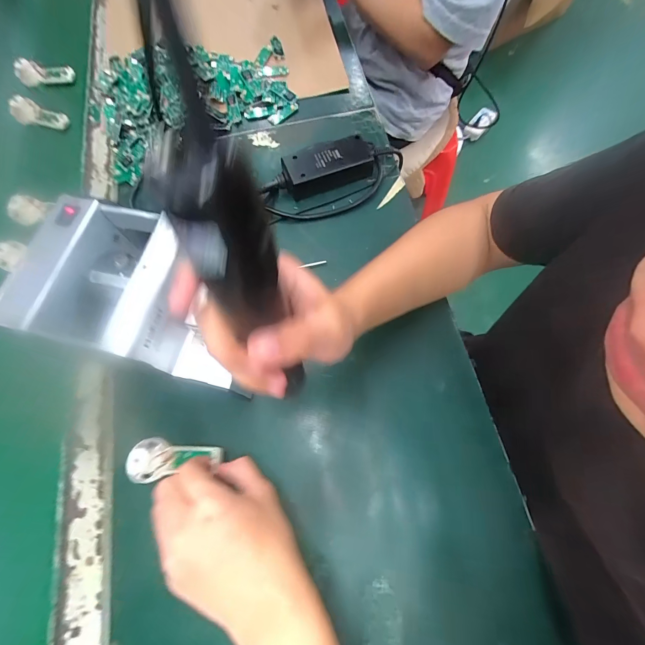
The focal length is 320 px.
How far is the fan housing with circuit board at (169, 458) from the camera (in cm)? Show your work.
Edges: (126, 476), (222, 448)
True span ≈ 9.8 cm
Span in the image = √((222 - 126)² + (476 - 448)²) = 100 px
Distance = focal length · true span / span in the image = 320 · 9.8 / 100 = 31.4 cm
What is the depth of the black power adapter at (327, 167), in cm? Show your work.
Edges: (284, 178), (373, 148)
True span ≈ 12.6 cm
Span in the image = √((373 - 284)² + (178 - 148)²) = 94 px
Distance = focal length · true span / span in the image = 320 · 12.6 / 94 = 42.9 cm
